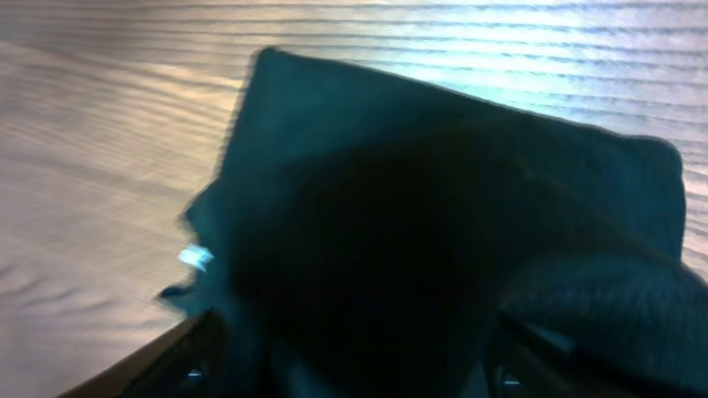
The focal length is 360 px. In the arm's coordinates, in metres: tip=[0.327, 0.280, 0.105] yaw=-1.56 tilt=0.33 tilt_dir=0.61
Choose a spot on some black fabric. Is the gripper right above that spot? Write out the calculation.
Black fabric: pixel (412, 208)
Spot straight below the gripper: (387, 236)
Error right in the picture ≈ 0.013 m
Error up in the picture ≈ 0.015 m
Picture right, in the arm's axes = (cos(yaw), sin(yaw)) = (cos(-1.56), sin(-1.56)) = (0.011, -1.000)
Picture up, in the arm's axes = (-sin(yaw), cos(yaw)) = (1.000, 0.011)
Move = error right × picture right + error up × picture up = 0.013 × (0.011, -1.000) + 0.015 × (1.000, 0.011) = (0.015, -0.013) m
Target = tip + move = (0.327, 0.280) + (0.015, -0.013) = (0.342, 0.267) m
Length of the move = √(0.015² + (-0.013)²) = 0.01985 m
Lined up (within 0.02 m)? 0.01985 < 0.02, so yes
